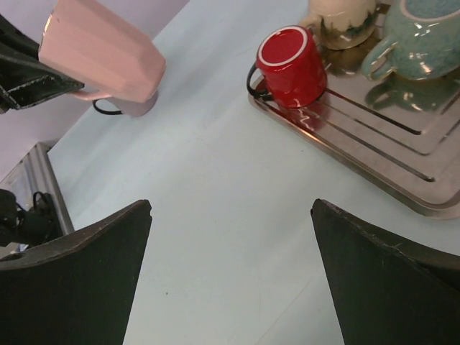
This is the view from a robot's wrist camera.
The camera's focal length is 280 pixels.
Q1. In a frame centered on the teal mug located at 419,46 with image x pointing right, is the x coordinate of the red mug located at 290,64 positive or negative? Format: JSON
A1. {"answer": "negative"}

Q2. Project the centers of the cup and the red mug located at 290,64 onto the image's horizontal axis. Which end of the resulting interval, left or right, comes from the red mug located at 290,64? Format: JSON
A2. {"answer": "right"}

